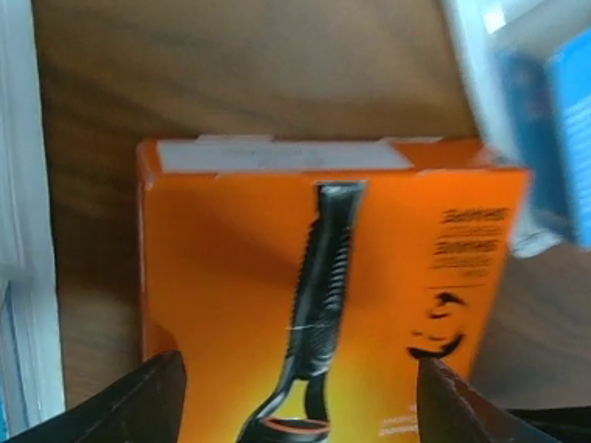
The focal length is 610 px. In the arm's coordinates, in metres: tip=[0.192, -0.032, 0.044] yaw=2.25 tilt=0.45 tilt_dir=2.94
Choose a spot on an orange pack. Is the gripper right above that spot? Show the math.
Orange pack: pixel (310, 268)
Going straight down, the gripper lands at: (283, 335)
Error right in the image ~ 0.007 m
Error up in the image ~ 0.020 m
Image right, in the arm's axes = (cos(yaw), sin(yaw)) = (cos(2.25), sin(2.25)) = (-0.628, 0.778)
Image up, in the arm's axes = (-sin(yaw), cos(yaw)) = (-0.778, -0.628)
Move = error right * image right + error up * image up = 0.007 * (-0.628, 0.778) + 0.020 * (-0.778, -0.628) = (-0.020, -0.007) m
Goal = tip + move = (0.192, -0.032) + (-0.020, -0.007) = (0.172, -0.039) m
Length of the move = sqrt((-0.020)**2 + (-0.007)**2) = 0.021 m
Lined up (within 0.02 m)? 0.021 >= 0.02, so no
